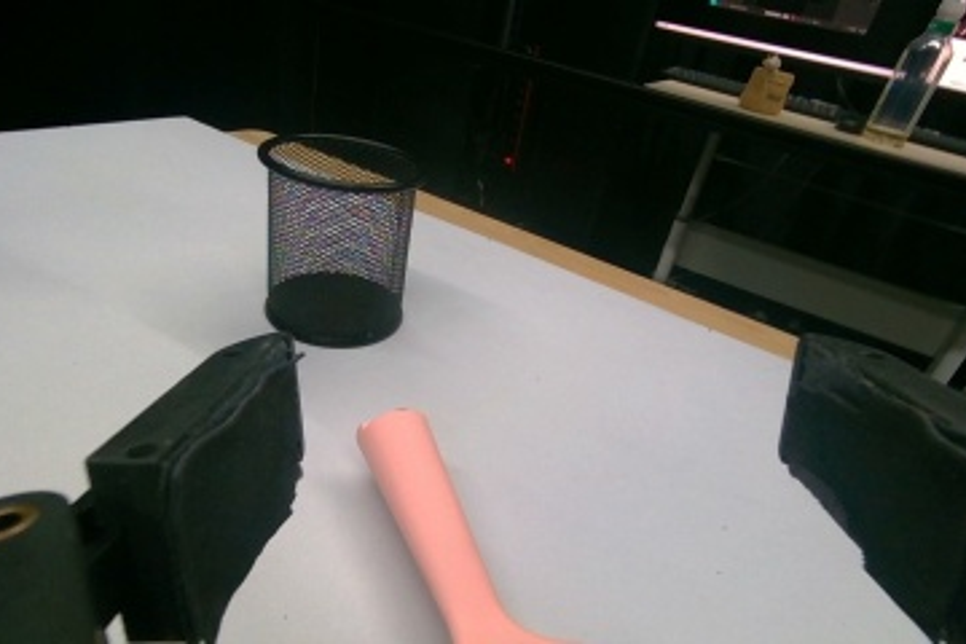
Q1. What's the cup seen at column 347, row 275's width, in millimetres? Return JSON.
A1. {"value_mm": 75}

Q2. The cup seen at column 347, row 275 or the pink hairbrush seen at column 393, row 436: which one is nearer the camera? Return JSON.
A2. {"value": "pink hairbrush"}

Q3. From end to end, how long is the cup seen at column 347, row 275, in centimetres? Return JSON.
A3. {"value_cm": 12.3}

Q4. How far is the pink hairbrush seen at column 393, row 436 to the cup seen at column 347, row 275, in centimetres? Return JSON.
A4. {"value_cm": 11.9}

